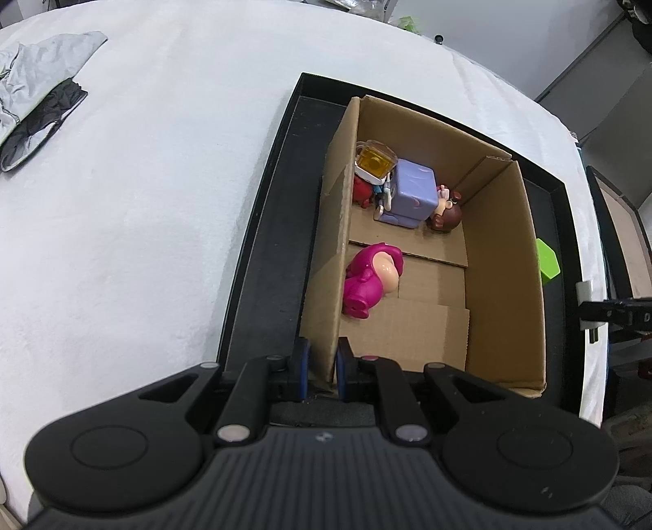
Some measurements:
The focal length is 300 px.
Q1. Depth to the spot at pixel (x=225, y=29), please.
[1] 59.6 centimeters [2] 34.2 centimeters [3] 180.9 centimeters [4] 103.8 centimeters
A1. 2

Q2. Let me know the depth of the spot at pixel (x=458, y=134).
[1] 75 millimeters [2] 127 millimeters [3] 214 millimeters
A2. 3

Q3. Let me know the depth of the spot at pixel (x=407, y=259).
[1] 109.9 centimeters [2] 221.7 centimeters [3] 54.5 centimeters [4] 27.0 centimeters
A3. 4

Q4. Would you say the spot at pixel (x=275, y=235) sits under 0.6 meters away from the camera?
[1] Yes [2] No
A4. 1

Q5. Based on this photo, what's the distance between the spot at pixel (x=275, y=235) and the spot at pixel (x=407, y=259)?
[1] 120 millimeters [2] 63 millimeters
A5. 1

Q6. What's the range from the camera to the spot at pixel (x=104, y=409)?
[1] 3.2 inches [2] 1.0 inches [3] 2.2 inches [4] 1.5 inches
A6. 3

